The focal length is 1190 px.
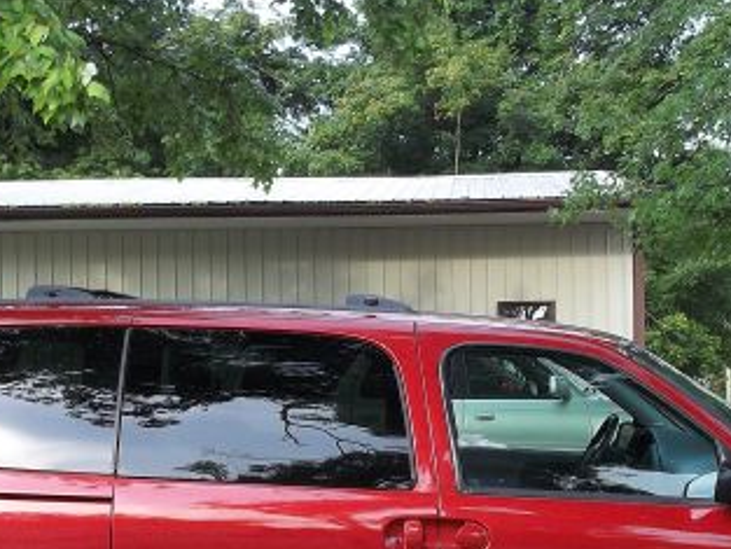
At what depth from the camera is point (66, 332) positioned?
4.42 meters

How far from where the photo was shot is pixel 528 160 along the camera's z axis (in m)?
28.8

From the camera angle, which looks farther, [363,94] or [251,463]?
[363,94]

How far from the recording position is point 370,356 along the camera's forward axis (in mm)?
4321

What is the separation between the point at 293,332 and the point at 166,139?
6355mm

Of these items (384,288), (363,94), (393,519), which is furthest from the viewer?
(363,94)

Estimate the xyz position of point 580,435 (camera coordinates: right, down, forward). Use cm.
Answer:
(80, 60, 436)

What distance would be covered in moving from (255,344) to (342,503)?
68 cm

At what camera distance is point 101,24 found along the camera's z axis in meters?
9.60

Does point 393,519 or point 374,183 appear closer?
point 393,519

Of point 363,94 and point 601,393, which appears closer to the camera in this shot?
point 601,393

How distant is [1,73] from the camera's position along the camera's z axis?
205 inches

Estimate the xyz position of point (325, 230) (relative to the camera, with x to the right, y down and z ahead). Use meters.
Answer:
(-0.45, -0.50, 13.83)

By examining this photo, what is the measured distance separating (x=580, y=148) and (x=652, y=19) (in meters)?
17.8

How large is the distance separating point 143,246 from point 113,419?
10160 mm

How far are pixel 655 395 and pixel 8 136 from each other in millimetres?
9565

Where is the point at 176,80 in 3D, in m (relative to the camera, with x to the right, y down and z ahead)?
(-1.51, -1.55, 9.91)

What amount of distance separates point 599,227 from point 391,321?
9191 millimetres

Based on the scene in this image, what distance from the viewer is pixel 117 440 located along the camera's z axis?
4.24m

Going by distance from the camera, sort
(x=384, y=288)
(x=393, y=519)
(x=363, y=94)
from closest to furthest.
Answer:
(x=393, y=519) → (x=384, y=288) → (x=363, y=94)

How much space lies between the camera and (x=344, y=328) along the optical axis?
4369mm

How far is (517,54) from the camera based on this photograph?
1269 inches

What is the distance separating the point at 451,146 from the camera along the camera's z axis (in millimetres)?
30275
